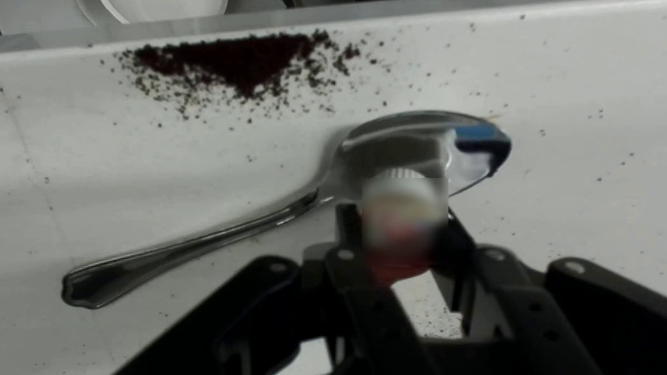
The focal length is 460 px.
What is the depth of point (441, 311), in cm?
23.2
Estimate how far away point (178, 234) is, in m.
0.199
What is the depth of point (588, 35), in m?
0.169
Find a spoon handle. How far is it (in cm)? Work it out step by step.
Location: (103, 280)
Opposite edges: (62, 296), (291, 220)
Span in the image = √((291 - 62)² + (296 - 220)²) = 241 px
Real span ≈ 10.9 cm
Depth = focal length · real span / span in the image = 460 · 10.9 / 241 = 20.8 cm
